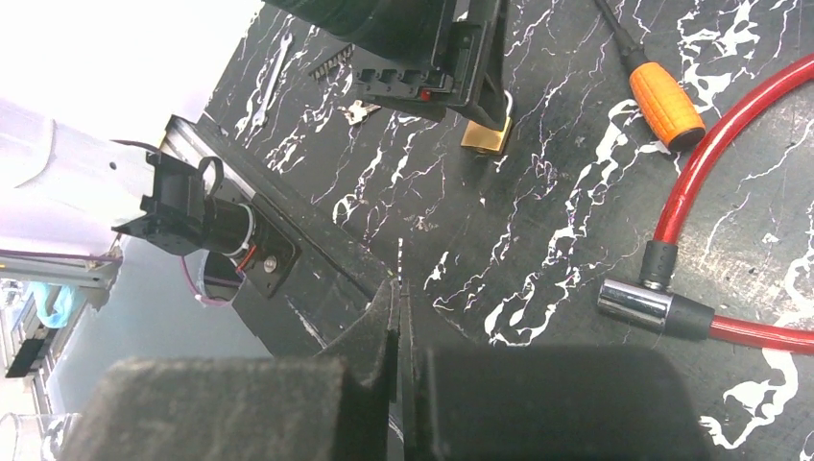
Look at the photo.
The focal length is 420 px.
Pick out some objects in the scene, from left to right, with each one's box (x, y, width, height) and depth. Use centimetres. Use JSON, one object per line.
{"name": "silver wrench", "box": [251, 33, 43, 96], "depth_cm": 55.8}
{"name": "orange handle screwdriver", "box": [594, 0, 112, 151], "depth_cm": 26.1}

